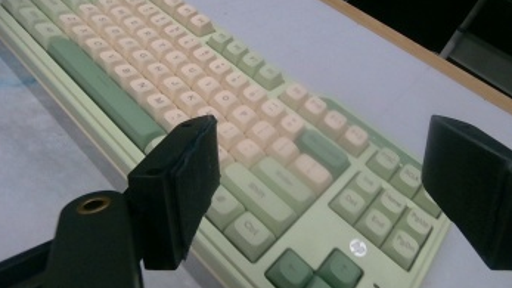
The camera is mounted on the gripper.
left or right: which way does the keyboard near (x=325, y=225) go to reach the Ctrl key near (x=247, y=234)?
left
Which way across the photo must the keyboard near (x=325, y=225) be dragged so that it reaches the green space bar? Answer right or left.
left
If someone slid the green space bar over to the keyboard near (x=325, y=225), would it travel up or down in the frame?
down
